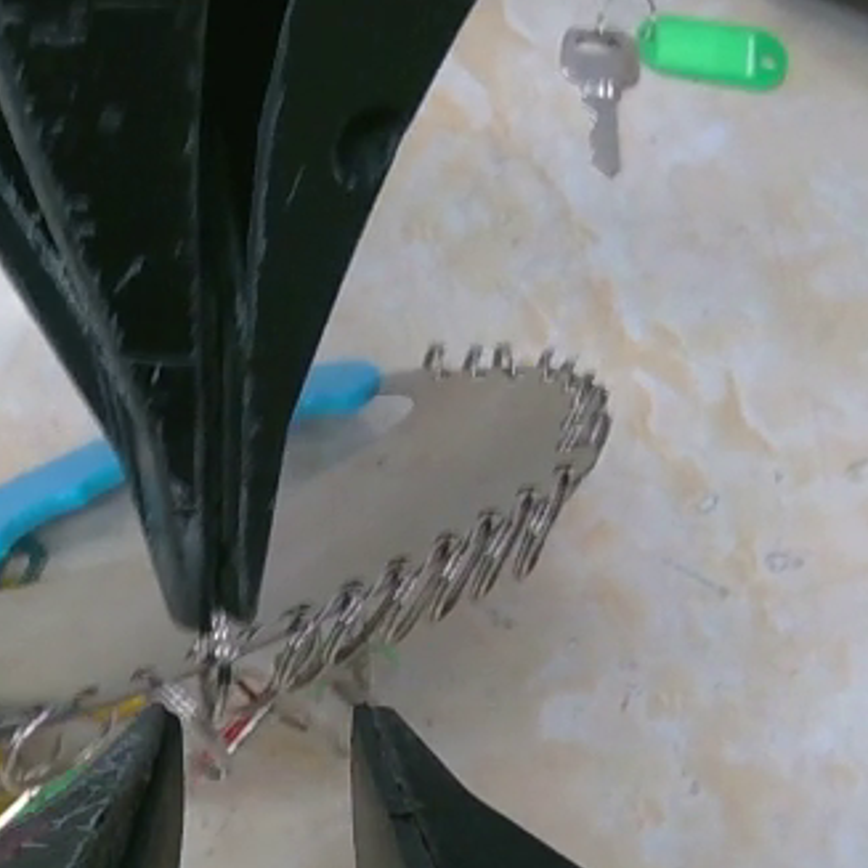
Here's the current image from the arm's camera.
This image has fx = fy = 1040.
Question: Would rotating the camera to the right push the key near (598, 59) further from the centre of view?
Answer: no

Question: Sweeping your eyes across from the left edge, would the key near (598, 59) be seen after or before the midpoint?
Answer: after

Question: After mirroring the image top-to-bottom, on which side of the gripper, right or left, would the green tag near (699, 49) sit?
Answer: right

